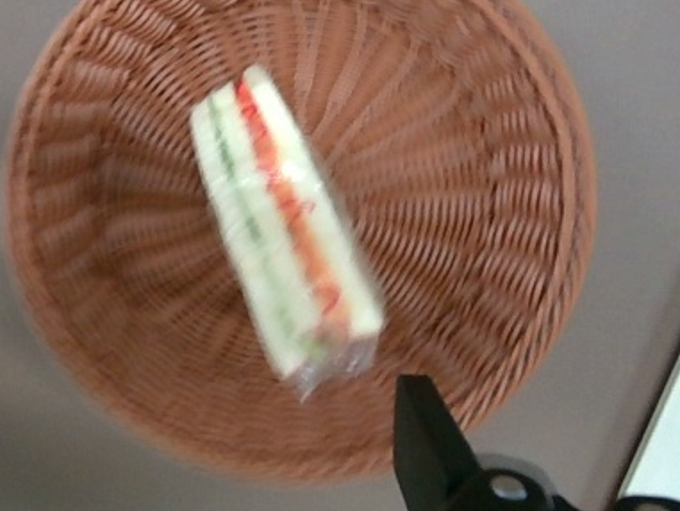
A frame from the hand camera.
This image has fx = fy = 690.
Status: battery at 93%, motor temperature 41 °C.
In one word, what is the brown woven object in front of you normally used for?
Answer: Storage
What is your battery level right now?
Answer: My battery is at 93%.
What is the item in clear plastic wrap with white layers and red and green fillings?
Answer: A wrapped sandwich
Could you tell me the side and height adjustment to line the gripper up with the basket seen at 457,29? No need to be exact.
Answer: Needs 5in right and 3in up to point at the basket seen at 457,29.
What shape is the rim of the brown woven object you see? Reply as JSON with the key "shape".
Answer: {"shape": "round"}
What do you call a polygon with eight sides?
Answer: An octagon
